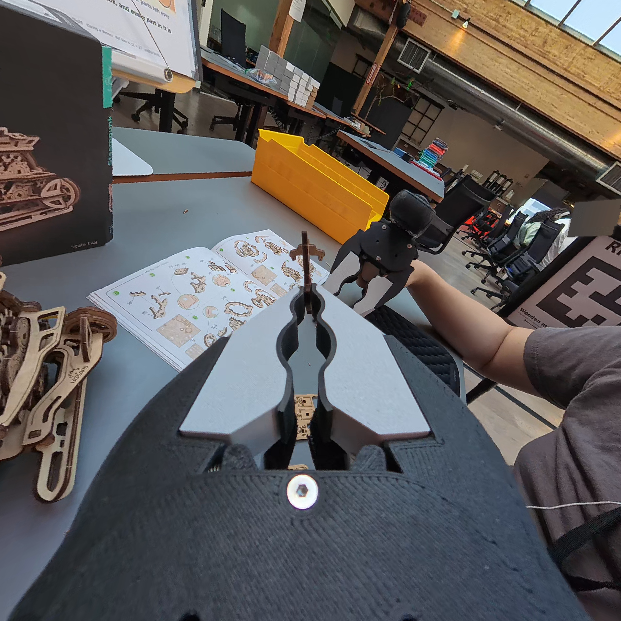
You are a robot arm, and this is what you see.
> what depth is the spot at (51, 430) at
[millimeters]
Roughly 136 mm.
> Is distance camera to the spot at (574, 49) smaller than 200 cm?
no
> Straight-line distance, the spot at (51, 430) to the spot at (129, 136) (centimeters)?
About 54.9 cm apart.
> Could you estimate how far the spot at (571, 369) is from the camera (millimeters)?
Close to 338 mm.
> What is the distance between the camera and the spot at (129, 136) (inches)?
Roughly 18.8 in from the viewpoint.
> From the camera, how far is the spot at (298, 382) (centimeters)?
It's about 26.9 cm away.
